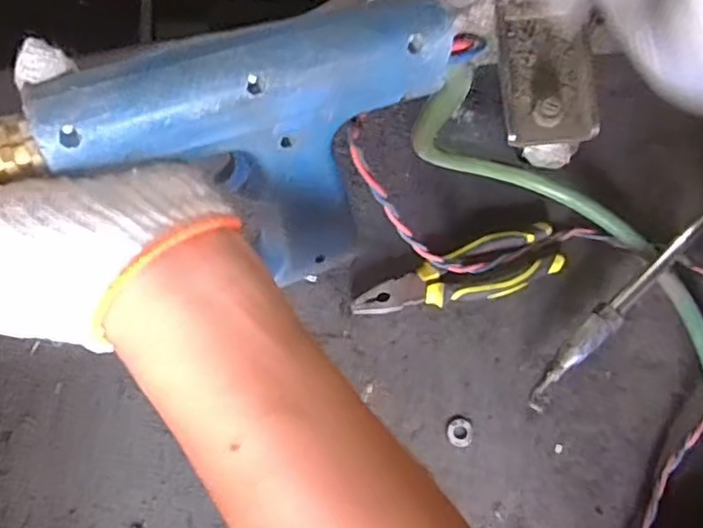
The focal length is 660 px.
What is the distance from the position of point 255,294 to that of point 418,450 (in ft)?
1.275

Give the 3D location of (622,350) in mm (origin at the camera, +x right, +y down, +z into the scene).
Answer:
(247, 79, 605)

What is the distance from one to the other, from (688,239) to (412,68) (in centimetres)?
42.6

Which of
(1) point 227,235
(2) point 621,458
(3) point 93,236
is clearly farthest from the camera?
(2) point 621,458

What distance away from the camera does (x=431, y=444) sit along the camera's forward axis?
1.954ft

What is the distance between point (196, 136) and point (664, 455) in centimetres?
51.2

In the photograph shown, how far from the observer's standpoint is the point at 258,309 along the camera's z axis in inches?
9.93

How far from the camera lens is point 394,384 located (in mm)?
606

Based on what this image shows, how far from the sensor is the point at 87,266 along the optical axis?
0.226m

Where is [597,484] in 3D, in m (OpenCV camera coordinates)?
(0.214, 0.191, 0.581)

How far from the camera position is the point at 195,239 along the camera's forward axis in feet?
0.791

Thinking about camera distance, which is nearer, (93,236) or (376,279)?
(93,236)

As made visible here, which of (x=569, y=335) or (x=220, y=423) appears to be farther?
(x=569, y=335)

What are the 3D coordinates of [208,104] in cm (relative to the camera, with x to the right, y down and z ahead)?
(-5.4, -6.0, 24.6)

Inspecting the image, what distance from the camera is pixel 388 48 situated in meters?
0.264

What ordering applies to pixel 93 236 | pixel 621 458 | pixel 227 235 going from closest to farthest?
pixel 93 236 < pixel 227 235 < pixel 621 458

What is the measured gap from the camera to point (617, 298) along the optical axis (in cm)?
59.1

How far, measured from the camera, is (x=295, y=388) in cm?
25.0

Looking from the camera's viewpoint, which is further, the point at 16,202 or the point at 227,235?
the point at 227,235

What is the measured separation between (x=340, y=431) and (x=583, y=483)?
41.0 cm

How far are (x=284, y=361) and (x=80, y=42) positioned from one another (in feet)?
2.075

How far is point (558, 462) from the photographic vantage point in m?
0.587

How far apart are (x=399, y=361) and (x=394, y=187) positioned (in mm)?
168
